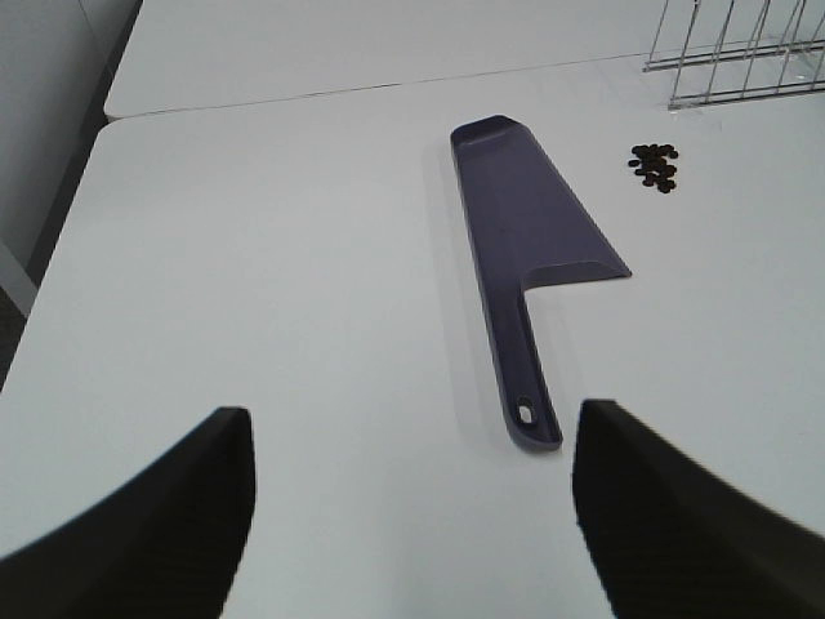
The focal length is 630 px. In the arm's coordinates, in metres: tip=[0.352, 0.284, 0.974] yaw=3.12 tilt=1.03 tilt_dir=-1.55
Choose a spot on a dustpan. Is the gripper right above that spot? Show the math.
Dustpan: pixel (534, 226)
Where the gripper would land: below the picture
Offset right in the picture ≈ 0.091 m
Offset up in the picture ≈ 0.302 m
Picture right, in the arm's axes = (cos(yaw), sin(yaw)) = (cos(3.12), sin(3.12)) = (-1.000, 0.022)
Picture up, in the arm's axes = (-sin(yaw), cos(yaw)) = (-0.022, -1.000)
Move = offset right × picture right + offset up × picture up = 0.091 × (-1.000, 0.022) + 0.302 × (-0.022, -1.000) = (-0.098, -0.300) m
Goal = tip + move = (0.352, 0.284) + (-0.098, -0.300) = (0.254, -0.016) m
Length of the move = √((-0.098)² + (-0.300)²) = 0.316 m
Lined up (within 0.02 m)? 0.316 ≥ 0.02, so no
